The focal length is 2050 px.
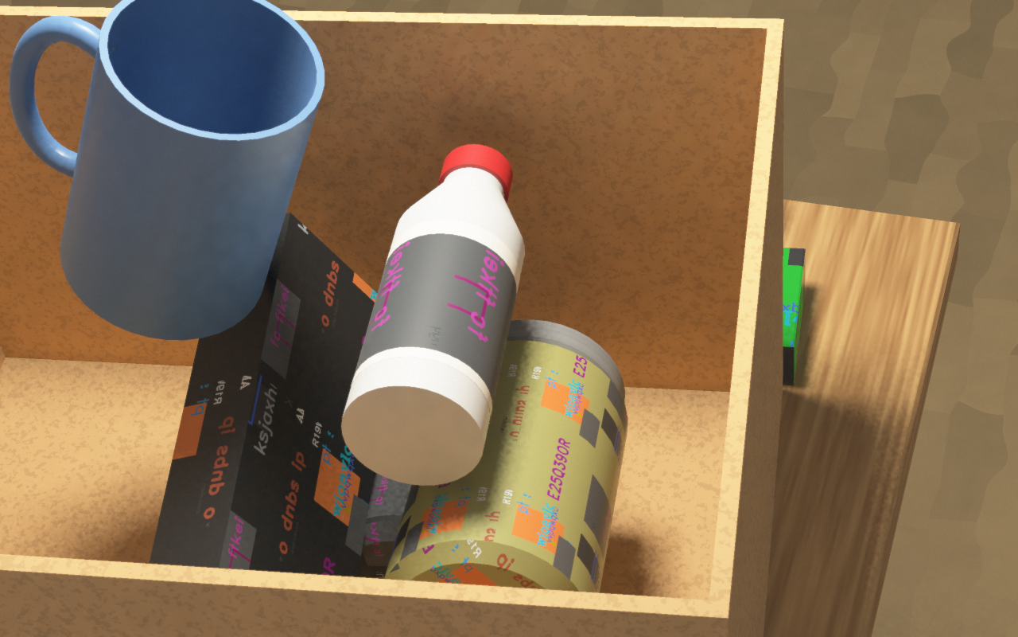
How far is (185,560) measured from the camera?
2.578ft

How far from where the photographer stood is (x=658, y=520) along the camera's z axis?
3.050 feet

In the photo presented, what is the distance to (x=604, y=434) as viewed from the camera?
0.827 m

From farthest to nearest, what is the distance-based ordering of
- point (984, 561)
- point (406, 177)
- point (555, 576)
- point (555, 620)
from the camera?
point (984, 561) → point (406, 177) → point (555, 576) → point (555, 620)

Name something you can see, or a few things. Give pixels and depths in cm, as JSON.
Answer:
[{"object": "box", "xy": [274, 427], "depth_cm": 82.2}, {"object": "bottle", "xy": [439, 327], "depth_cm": 76.1}]

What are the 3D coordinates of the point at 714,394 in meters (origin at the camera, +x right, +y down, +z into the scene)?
(0.099, 0.036, 0.981)

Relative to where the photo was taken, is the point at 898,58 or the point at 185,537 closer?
the point at 185,537

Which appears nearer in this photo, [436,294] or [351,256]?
[436,294]

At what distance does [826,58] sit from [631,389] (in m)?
1.372

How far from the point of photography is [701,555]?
913 millimetres

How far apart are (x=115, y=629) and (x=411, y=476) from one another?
5.55 inches

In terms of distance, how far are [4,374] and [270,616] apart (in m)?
0.423

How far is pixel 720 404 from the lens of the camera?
0.976 m

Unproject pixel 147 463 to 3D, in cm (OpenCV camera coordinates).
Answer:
(-17.4, 7.0, 98.3)

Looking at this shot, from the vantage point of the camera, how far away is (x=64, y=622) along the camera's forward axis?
67.8 cm

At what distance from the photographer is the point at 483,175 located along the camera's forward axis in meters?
0.847

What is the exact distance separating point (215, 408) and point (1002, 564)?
1.111m

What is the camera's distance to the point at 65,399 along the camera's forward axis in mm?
1019
